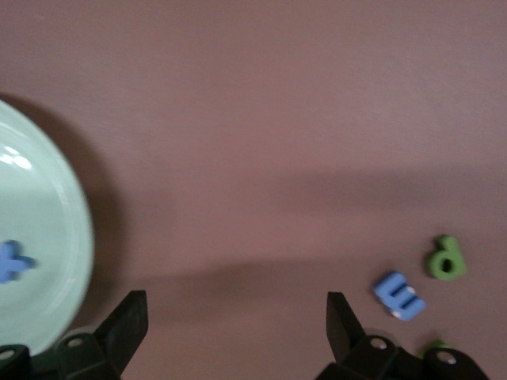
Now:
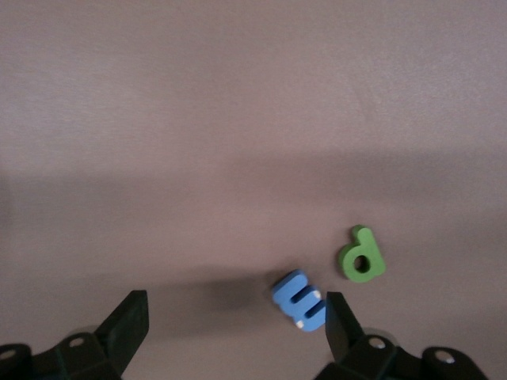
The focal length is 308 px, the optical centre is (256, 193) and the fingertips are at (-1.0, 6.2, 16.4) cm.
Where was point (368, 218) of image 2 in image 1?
[452, 228]
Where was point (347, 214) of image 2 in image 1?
[431, 224]
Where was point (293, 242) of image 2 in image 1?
[391, 247]
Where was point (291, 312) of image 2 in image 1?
[390, 304]
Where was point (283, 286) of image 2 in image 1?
[384, 282]
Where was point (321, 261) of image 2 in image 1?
[412, 263]
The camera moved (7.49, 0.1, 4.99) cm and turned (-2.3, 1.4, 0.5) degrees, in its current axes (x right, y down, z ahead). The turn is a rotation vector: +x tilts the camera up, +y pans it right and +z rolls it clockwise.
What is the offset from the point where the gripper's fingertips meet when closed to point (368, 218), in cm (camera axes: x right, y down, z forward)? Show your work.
Same point in image 1: (452, 228)
Lens distortion: small
With the camera's turn undone = (452, 228) rotated by (2.3, -1.4, -0.5) degrees = (441, 213)
Parallax in x = 441 - 368 = 73 px
Pixels from centre = 441 - 256 = 185 px
Depth = (focal length * move right - pixels from centre * move ahead) / parallax = (308 * 7.49 - 185 * 4.99) / 73 = (2306.92 - 923.15) / 73 = 1383.77 / 73 = 19.0 cm
Right of the camera = (x - centre x) * depth / focal length = (368 - 256) * 19.0 / 308 = 6.9 cm
Down from the camera = (y - centre y) * depth / focal length = (218 - 193) * 19.0 / 308 = 1.5 cm
Offset = (right, down, depth) - fingertips = (6.9, 1.5, 19.0) - (-1.0, 6.2, 16.4) = (7.9, -4.7, 2.6) cm
Is that point where the fingertips would close? no
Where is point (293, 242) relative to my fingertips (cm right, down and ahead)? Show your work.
Same point in image 1: (391, 247)
Lens distortion: small
With the camera's turn undone = (391, 247) rotated by (2.3, -1.4, -0.5) degrees = (382, 233)
Parallax in x = 382 - 293 = 89 px
Pixels from centre = 382 - 256 = 126 px
Depth = (focal length * move right - pixels from centre * move ahead) / parallax = (308 * 7.49 - 126 * 4.99) / 89 = (2306.92 - 628.74) / 89 = 1678.18 / 89 = 18.9 cm
Right of the camera = (x - centre x) * depth / focal length = (293 - 256) * 18.9 / 308 = 2.3 cm
Down from the camera = (y - centre y) * depth / focal length = (242 - 193) * 18.9 / 308 = 3.0 cm
Offset = (right, down, depth) - fingertips = (2.3, 3.0, 18.9) - (-1.0, 6.2, 16.4) = (3.3, -3.2, 2.5) cm
Is that point where the fingertips would close? no
